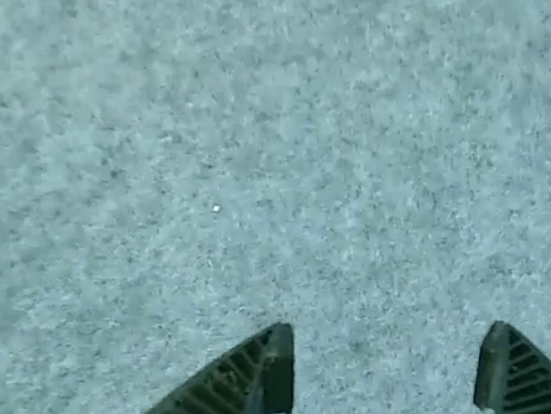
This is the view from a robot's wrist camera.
Query: What depth does the camera see point <390, 249> at?
Result: 19.2 centimeters
Query: What depth does the camera see point <503, 394> at?
Result: 9.5 centimeters
Query: What depth does the camera see point <159, 166> at?
Result: 18.5 centimeters
Query: What depth does the camera see point <378, 259> at?
Result: 19.2 centimeters
Query: What depth does the camera see point <495, 244> at?
Result: 19.6 centimeters
Query: What depth does the camera see point <426, 125> at?
Result: 19.5 centimeters
